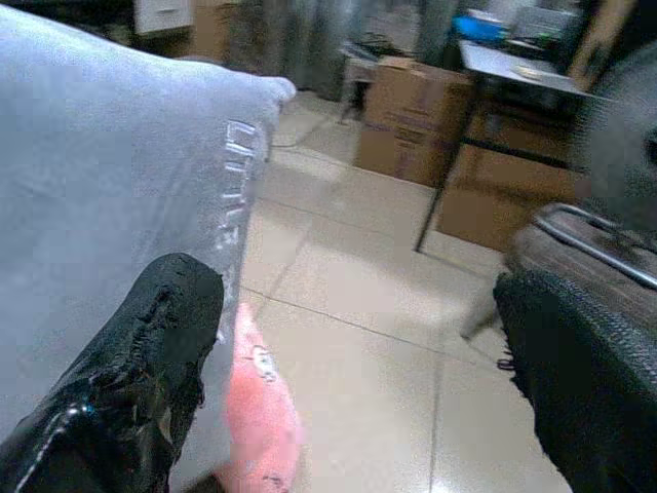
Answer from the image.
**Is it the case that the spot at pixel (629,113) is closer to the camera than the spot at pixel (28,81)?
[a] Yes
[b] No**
[b] No

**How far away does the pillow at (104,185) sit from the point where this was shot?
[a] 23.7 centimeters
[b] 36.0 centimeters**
[a] 23.7 centimeters

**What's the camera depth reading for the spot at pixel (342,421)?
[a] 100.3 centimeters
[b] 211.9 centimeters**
[a] 100.3 centimeters

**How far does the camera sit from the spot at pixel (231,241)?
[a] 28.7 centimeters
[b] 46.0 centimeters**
[a] 28.7 centimeters

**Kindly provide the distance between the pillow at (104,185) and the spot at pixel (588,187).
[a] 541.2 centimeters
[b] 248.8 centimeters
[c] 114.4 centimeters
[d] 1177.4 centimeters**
[c] 114.4 centimeters

